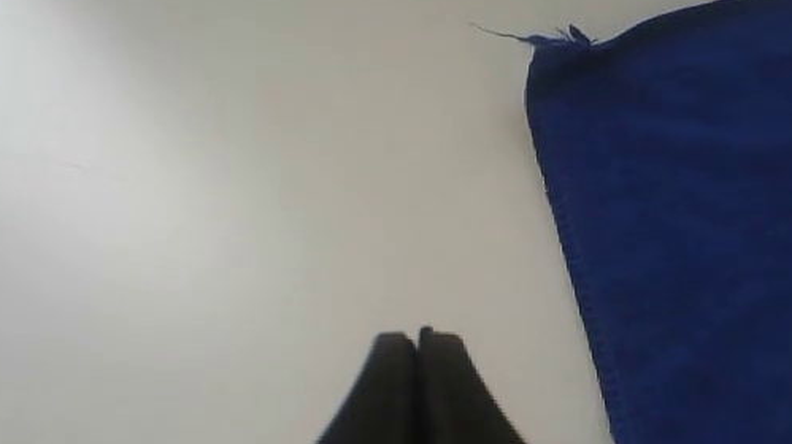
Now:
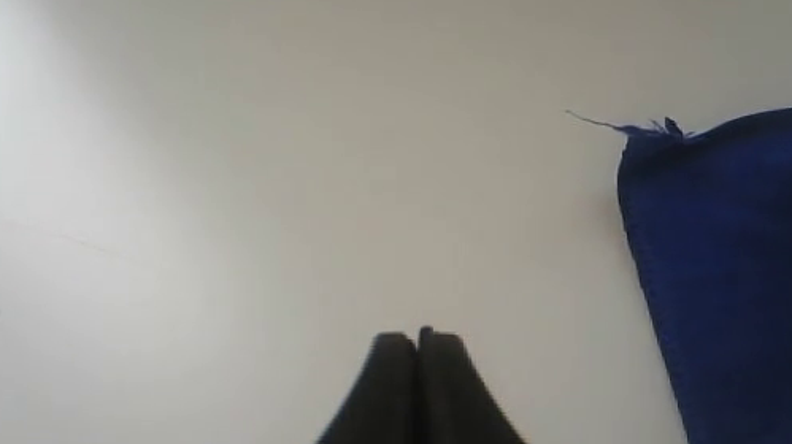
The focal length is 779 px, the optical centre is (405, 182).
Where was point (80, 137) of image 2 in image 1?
[59, 60]
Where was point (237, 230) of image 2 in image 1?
[227, 149]
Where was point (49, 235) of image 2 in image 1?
[36, 163]
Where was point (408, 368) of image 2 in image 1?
on the gripper
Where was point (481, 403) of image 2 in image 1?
on the gripper
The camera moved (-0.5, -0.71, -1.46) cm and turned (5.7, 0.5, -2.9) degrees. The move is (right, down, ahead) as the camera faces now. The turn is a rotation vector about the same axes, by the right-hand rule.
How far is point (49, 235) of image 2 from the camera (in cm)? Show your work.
Same point in image 1: (36, 163)
Lens distortion: small
With the camera's turn undone = (36, 163) rotated by (-5.7, -0.5, 2.9) degrees = (27, 222)
Disparity in x = 27 - 49 = -22 px
Pixels from centre = 27 - 405 = -378 px
Depth = (focal length * move right - pixels from centre * move ahead) / disparity = (779 * (-0.5) - (-378) * (-1.46)) / (-22) = (-389.5 - 551.88) / (-22) = -941.38 / (-22) = 42.8 cm
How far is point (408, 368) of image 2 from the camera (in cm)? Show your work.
Same point in image 1: it moves with the camera, so can't triangulate
Depth ~ 10.2 cm
